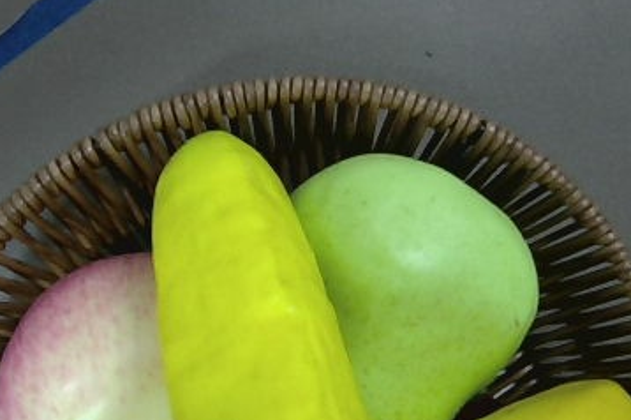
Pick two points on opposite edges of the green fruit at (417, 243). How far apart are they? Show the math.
Real size ≈ 6.7 cm
Edges: (386, 154), (470, 394)
Size in pixels = √((470 − 386)² + (394 − 154)²) = 254 px
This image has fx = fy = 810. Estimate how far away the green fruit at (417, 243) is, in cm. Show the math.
Distance = focal length × real size / size in pixels = 810 × 6.7 / 254 = 21.4 cm
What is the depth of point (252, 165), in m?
0.199
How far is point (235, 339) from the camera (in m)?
0.162
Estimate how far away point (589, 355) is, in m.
0.264
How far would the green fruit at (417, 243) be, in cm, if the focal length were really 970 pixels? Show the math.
Distance = focal length × real size / size in pixels = 970 × 6.7 / 254 = 25.6 cm
